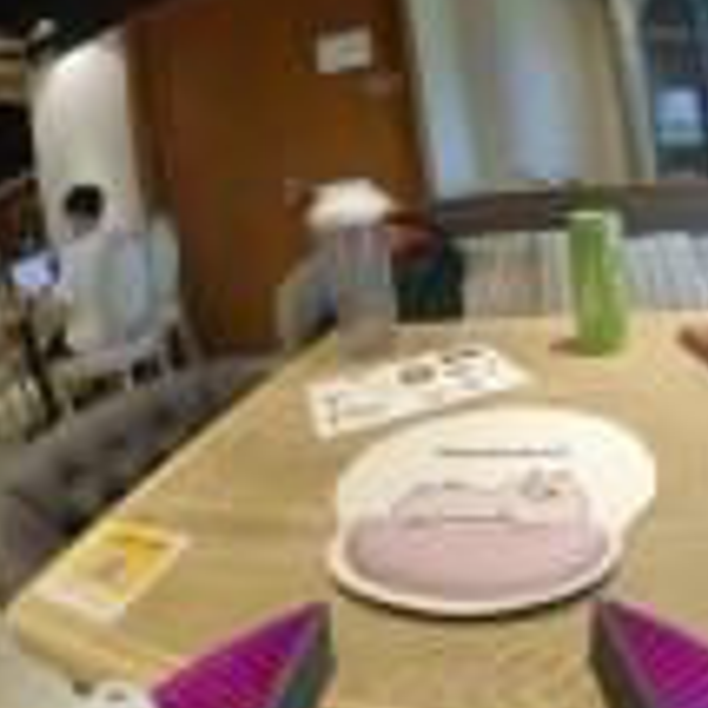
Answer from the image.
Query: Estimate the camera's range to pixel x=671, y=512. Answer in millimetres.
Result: 315 mm.
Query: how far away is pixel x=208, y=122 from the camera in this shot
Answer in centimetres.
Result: 340.0 cm.
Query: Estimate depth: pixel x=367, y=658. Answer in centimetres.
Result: 26.8 cm.
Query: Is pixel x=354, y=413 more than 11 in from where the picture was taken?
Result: Yes.
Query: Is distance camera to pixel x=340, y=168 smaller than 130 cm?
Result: No.
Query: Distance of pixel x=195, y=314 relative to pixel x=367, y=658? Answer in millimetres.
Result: 3729 mm.
